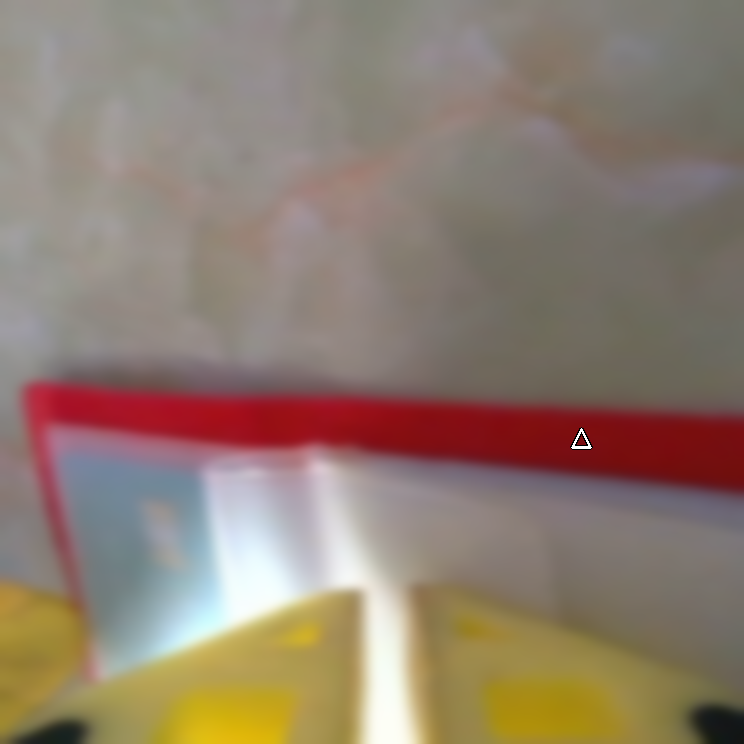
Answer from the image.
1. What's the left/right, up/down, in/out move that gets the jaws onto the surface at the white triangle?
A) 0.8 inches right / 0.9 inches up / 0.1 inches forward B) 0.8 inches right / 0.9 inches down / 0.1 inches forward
A
